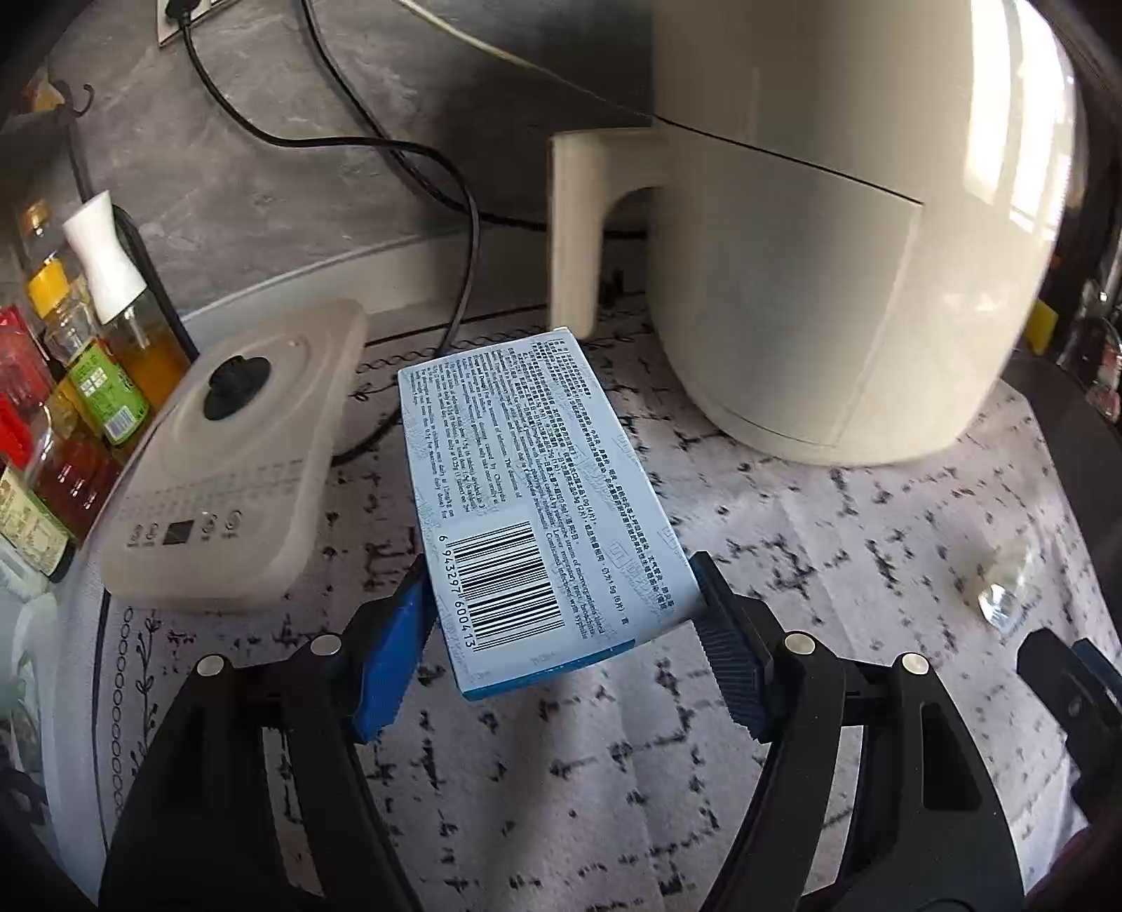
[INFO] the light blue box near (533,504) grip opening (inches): 2.4
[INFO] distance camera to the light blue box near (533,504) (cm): 11.1
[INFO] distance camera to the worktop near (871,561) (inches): 5.9
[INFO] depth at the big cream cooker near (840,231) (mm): 101
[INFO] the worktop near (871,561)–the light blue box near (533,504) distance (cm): 15.4
